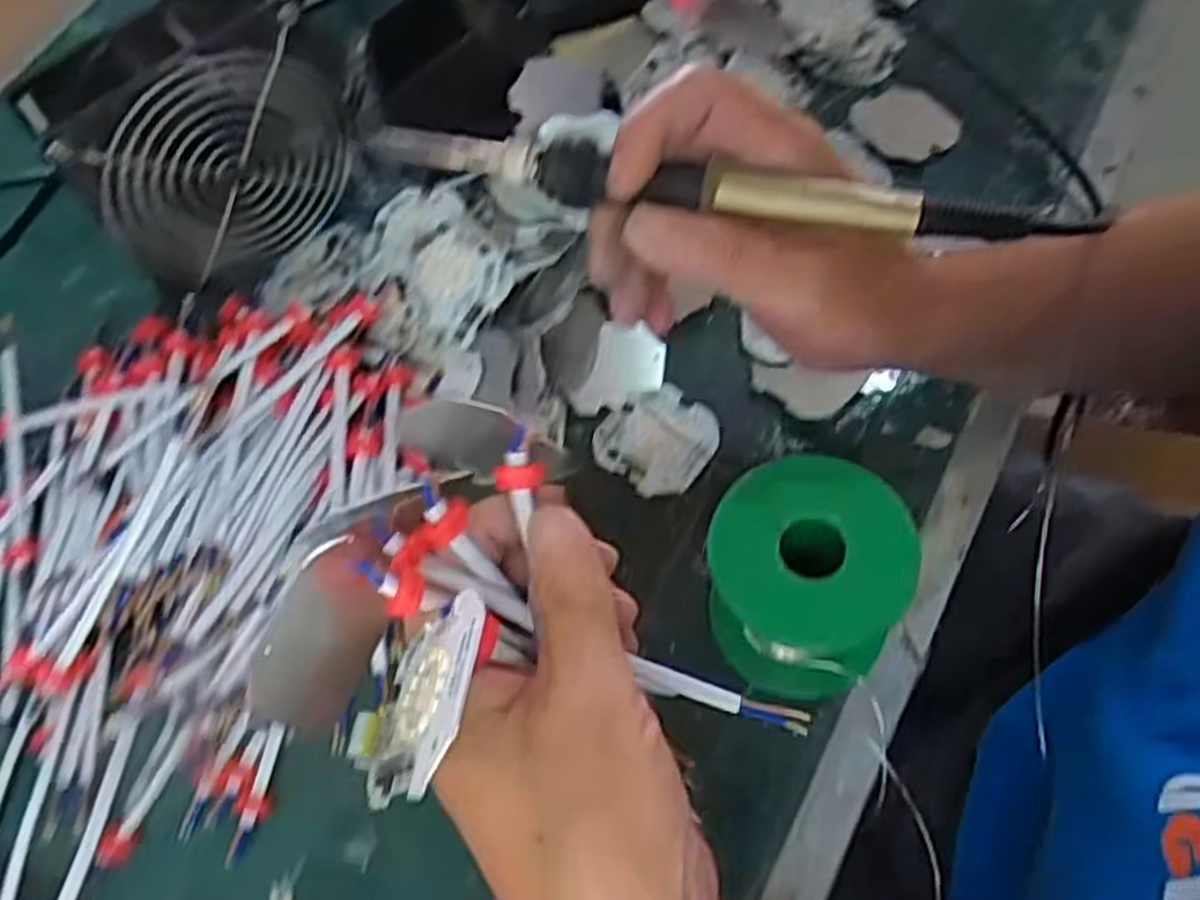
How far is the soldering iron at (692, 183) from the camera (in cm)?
28.4
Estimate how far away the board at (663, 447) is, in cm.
40.7
